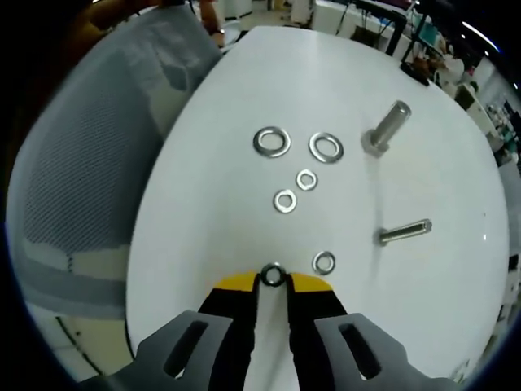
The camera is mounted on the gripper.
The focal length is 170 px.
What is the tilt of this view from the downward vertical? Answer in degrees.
20 degrees
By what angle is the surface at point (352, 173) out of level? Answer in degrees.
0 degrees
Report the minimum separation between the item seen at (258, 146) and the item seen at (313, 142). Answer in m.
0.017 m
